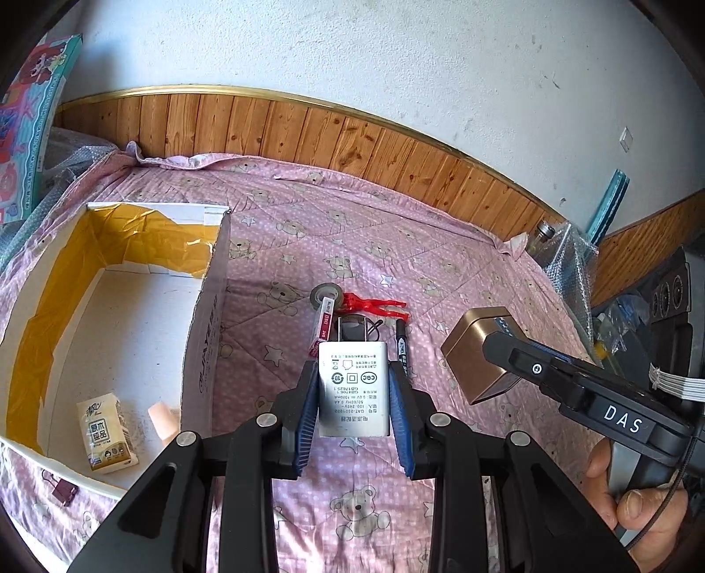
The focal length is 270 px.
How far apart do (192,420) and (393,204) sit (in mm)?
682

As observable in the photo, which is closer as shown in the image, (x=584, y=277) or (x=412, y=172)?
(x=412, y=172)

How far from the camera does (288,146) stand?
1.904ft

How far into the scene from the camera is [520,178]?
2.209ft

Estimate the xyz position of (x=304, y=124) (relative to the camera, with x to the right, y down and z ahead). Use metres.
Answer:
(-0.114, -0.417, 0.542)

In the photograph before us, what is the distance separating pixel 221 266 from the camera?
28.1 centimetres

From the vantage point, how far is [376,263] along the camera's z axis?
1.657ft

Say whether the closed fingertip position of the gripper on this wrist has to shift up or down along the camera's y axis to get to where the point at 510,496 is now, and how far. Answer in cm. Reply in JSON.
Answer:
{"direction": "down", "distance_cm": 1.8}

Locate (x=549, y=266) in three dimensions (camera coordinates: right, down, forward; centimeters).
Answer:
(76.1, -12.7, 83.8)

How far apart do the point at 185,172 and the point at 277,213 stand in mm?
293

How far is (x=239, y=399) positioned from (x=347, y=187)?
577 millimetres

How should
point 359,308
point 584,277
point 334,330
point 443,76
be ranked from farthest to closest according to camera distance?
point 584,277, point 443,76, point 359,308, point 334,330

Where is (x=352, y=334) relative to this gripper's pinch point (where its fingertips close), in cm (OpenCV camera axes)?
(0.0, 1.4, 23.9)

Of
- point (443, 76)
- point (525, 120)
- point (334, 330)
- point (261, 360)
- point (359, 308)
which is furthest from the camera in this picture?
point (525, 120)

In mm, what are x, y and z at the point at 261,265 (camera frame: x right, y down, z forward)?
(-146, -53, 414)

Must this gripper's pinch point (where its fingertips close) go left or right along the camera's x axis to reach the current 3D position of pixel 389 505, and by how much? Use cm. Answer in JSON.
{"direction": "right", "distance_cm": 3.9}

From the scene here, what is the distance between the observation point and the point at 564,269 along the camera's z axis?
794 millimetres

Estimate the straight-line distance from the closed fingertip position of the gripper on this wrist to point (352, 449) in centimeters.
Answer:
18.4

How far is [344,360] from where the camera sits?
114 mm

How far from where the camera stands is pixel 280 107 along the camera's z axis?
1.648 ft

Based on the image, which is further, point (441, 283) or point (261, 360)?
point (441, 283)

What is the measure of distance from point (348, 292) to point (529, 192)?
2.442 feet

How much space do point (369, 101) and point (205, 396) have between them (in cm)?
66.0

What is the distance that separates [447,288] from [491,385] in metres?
0.41

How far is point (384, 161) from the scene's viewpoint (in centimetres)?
63.3

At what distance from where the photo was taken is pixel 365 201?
0.68 meters

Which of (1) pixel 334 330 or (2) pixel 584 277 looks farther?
(2) pixel 584 277
